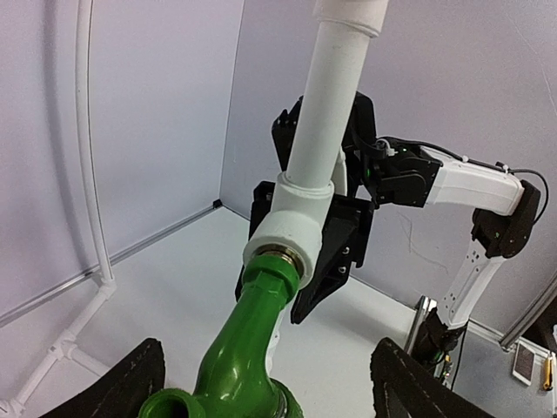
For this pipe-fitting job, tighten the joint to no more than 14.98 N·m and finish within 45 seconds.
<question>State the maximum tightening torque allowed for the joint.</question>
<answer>The maximum tightening torque is 14.98 N·m.</answer>
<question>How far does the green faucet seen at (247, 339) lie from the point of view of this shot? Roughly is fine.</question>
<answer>4 inches</answer>
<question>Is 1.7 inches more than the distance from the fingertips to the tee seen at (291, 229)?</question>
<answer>no</answer>
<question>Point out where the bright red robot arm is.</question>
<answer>There is no bright red robot arm; the arm on the right is white with black joints.</answer>
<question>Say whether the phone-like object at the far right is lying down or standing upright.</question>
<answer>The phone-like object is lying down.</answer>
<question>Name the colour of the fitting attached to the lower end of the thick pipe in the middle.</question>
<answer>The fitting is green.</answer>
